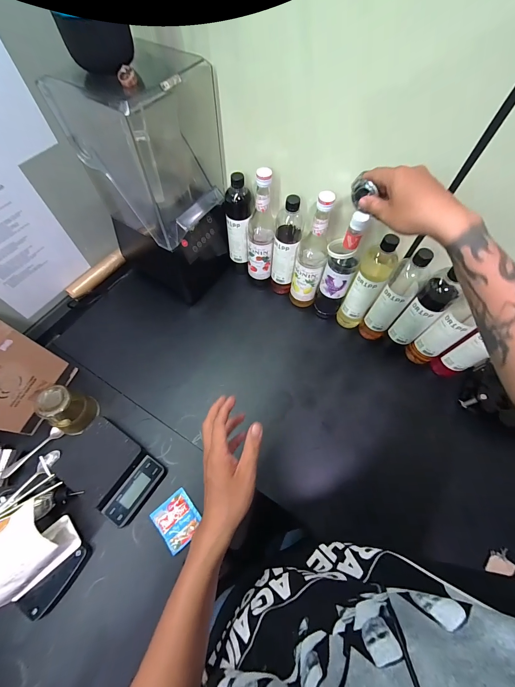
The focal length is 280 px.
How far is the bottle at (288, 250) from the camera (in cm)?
70.8
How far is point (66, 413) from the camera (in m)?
0.558
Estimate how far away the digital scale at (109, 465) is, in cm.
58.9
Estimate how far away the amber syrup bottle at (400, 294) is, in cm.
64.7
